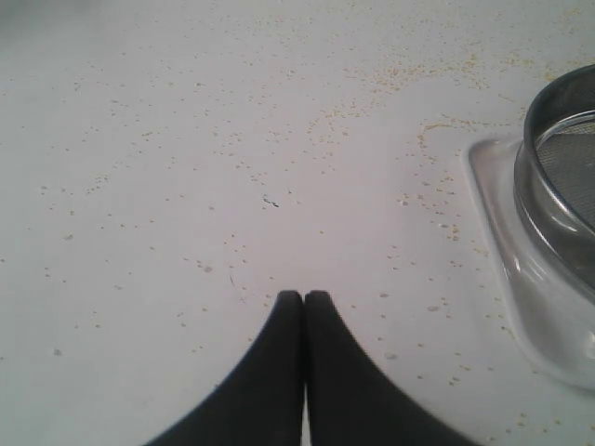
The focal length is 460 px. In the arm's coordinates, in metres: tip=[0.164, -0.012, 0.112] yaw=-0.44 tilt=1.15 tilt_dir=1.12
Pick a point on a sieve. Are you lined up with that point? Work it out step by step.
Sieve: at (554, 164)
Going straight down, the gripper lands: below the image
Gap right in the image ~ 0.184 m
Gap up in the image ~ 0.189 m
Image right, in the arm's axes = (cos(yaw), sin(yaw)) = (cos(-0.44), sin(-0.44)) = (0.905, -0.426)
Image up, in the arm's axes = (-sin(yaw), cos(yaw)) = (0.426, 0.905)
Move = gap right * image right + gap up * image up = 0.184 * (0.905, -0.426) + 0.189 * (0.426, 0.905) = (0.247, 0.093) m
Target = tip + move = (0.164, -0.012) + (0.247, 0.093) = (0.411, 0.081) m
Distance to move = sqrt(0.247**2 + 0.093**2) = 0.264 m
Lined up (within 0.02 m)? 0.264 >= 0.02, so no
